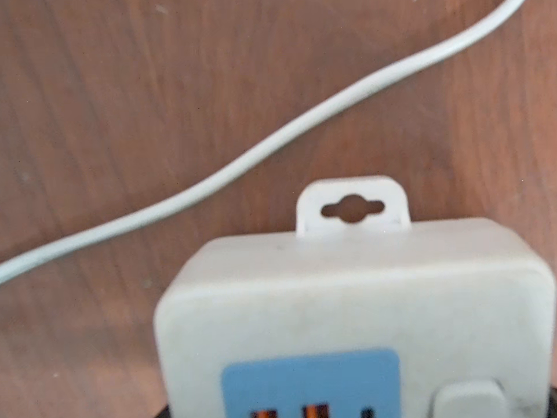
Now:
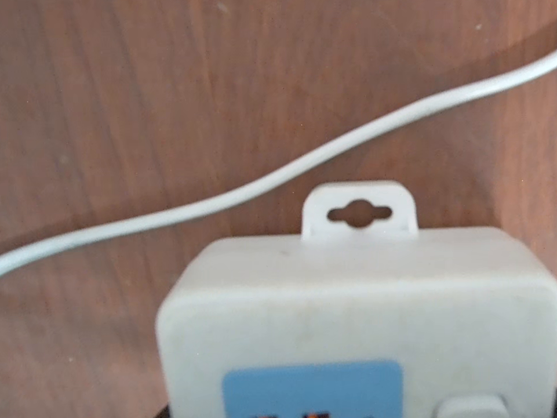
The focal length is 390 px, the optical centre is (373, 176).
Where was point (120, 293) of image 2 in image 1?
[96, 303]
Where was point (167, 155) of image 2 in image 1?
[126, 161]
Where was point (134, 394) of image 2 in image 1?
[122, 404]
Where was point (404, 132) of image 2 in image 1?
[356, 111]
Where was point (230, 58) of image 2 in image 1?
[175, 58]
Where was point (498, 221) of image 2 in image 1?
[461, 190]
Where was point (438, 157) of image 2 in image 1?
[392, 133]
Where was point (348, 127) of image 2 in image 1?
[299, 113]
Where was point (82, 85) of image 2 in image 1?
[35, 102]
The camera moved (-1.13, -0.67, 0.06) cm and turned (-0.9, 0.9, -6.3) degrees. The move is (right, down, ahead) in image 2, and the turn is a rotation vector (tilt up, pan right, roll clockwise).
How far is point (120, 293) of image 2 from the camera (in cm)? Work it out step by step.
Match in image 1: (96, 303)
Lens distortion: small, but non-square pixels can throw off triangulation
Depth ≈ 9.7 cm
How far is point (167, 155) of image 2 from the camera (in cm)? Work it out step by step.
Match in image 1: (126, 161)
Lens distortion: small
Corrected for the turn = (126, 161) rotated by (0.9, -0.9, 6.3) degrees = (121, 127)
Parallax in x = 121 - 167 = -46 px
Pixels from centre = 121 - 373 = -252 px
Depth = (focal length × move right - pixels from centre × move ahead) / parallax = (390 × (-1.13) - (-252) × 0.06) / (-46) = (-440.7 - (-15.12)) / (-46) = -425.58 / (-46) = 9.3 cm
